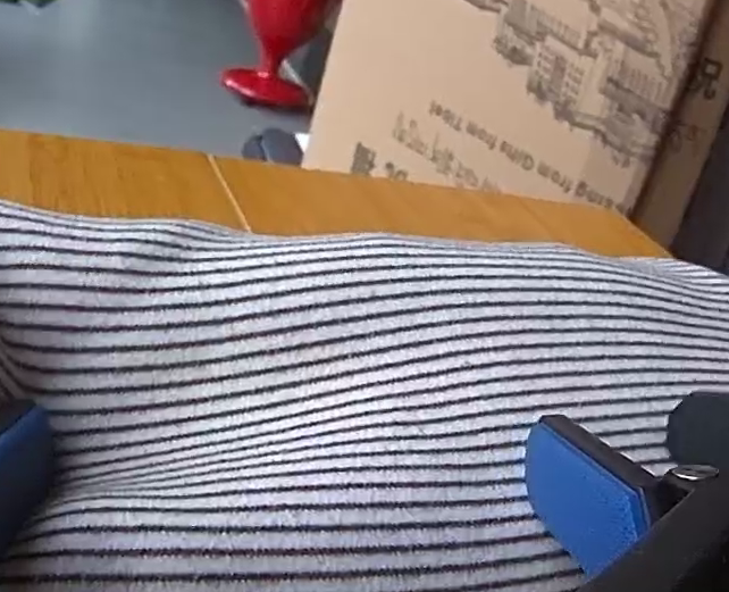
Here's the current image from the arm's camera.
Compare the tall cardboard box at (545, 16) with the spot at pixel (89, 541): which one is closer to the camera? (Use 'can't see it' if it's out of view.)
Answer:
The spot at pixel (89, 541).
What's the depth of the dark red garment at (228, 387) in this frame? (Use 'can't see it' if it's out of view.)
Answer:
can't see it
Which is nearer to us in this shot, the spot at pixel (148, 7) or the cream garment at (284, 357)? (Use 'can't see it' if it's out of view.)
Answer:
The cream garment at (284, 357).
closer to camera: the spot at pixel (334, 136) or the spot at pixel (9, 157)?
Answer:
The spot at pixel (9, 157).
